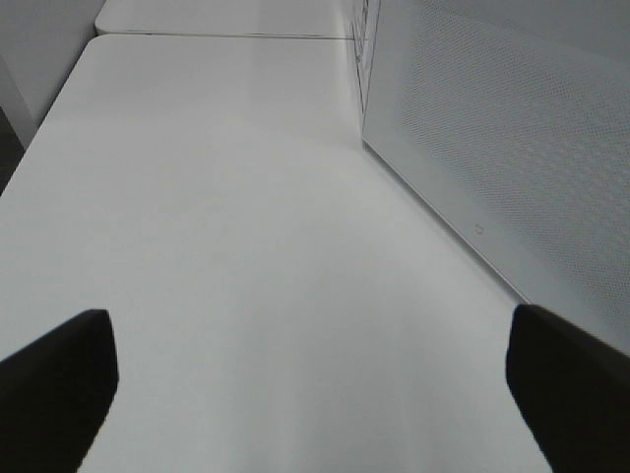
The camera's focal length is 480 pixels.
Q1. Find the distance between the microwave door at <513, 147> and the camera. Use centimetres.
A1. Around 35.1 cm

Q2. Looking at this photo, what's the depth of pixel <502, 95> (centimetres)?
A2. Around 34.3 cm

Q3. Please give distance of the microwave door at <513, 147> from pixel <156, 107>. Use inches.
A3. Around 16.3 in

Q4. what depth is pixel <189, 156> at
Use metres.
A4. Around 0.527 m

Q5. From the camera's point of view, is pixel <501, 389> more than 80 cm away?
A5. No

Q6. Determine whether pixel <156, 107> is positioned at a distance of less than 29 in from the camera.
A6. Yes

